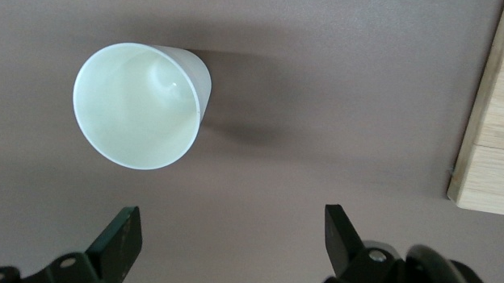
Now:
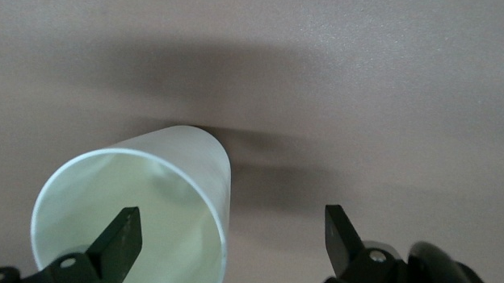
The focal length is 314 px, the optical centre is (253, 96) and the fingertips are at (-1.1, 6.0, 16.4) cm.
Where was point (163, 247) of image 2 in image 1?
[162, 132]
